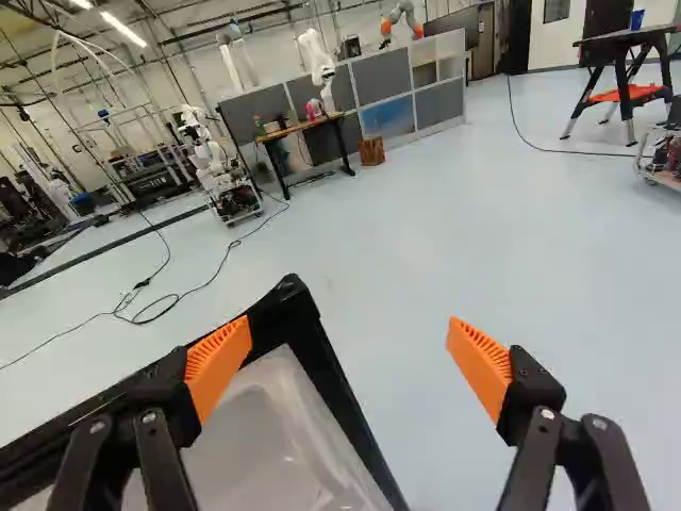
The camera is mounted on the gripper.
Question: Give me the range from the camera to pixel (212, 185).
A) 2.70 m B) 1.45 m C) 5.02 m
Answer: A) 2.70 m

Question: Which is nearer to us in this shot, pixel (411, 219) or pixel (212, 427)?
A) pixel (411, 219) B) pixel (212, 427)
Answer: B) pixel (212, 427)

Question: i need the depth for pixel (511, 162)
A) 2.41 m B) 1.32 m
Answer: A) 2.41 m

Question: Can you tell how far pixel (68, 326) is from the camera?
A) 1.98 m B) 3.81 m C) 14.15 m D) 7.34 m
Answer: A) 1.98 m

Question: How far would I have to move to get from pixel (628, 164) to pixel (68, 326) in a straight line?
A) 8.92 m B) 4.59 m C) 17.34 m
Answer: B) 4.59 m

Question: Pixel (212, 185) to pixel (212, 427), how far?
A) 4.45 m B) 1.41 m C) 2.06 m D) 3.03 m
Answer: D) 3.03 m

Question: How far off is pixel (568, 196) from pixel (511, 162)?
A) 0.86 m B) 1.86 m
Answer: A) 0.86 m

